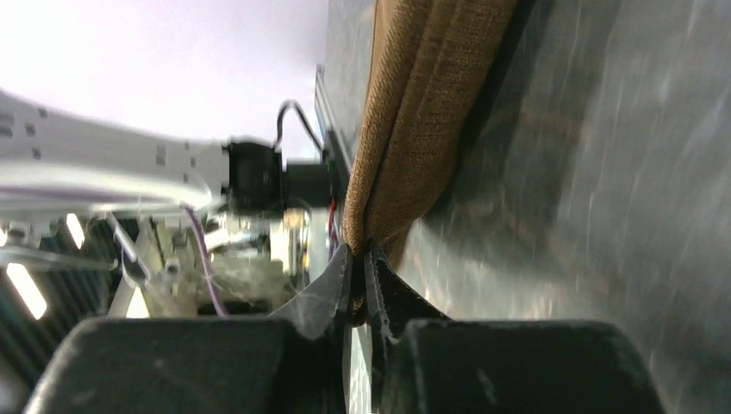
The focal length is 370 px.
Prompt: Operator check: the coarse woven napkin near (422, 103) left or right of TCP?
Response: right

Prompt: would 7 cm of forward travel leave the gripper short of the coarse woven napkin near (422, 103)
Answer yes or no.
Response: no

